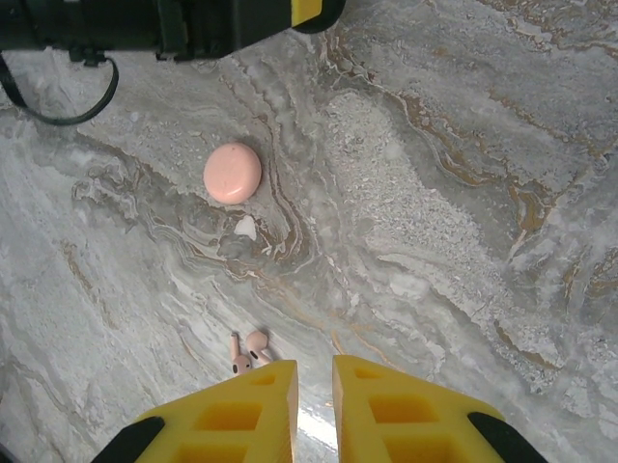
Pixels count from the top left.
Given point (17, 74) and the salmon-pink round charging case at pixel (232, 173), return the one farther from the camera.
That's point (17, 74).
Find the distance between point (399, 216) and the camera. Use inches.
Roughly 10 in.
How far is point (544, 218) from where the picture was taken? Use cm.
Looks like 22 cm.
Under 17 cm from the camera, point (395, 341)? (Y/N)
N.
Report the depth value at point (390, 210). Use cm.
The camera is 26 cm from point (390, 210).
